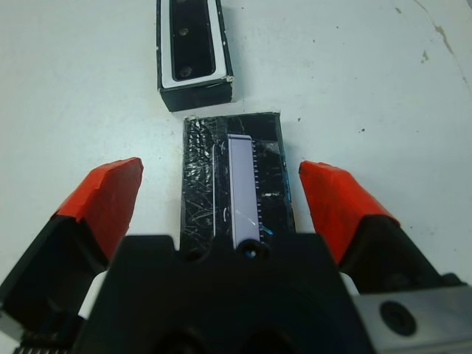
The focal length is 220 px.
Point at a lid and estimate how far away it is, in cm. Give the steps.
Position in the image: (234, 178)
Endpoints: (182, 186), (287, 179)
Apparent size = √((287 - 182)² + (186 - 179)²) = 105 px
Physical size ≈ 5.3 cm
Distance = focal length · physical size / apparent size = 220 · 5.3 / 105 = 11.1 cm
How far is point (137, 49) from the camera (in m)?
0.188
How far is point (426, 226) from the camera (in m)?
0.115
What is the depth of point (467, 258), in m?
0.108
